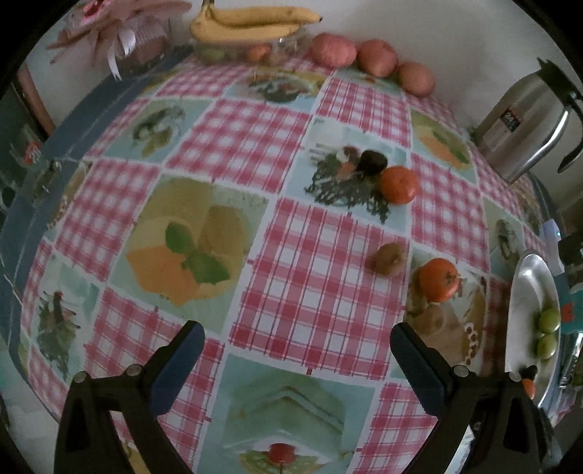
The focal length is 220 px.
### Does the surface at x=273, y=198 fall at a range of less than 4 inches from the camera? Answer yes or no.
No.

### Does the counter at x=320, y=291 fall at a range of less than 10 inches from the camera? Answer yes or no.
Yes.

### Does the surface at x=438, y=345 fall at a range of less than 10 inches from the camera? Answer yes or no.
Yes.

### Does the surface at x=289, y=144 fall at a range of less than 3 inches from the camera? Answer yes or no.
No.

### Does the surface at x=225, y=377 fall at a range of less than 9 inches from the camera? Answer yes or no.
Yes.

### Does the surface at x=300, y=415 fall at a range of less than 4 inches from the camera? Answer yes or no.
No.

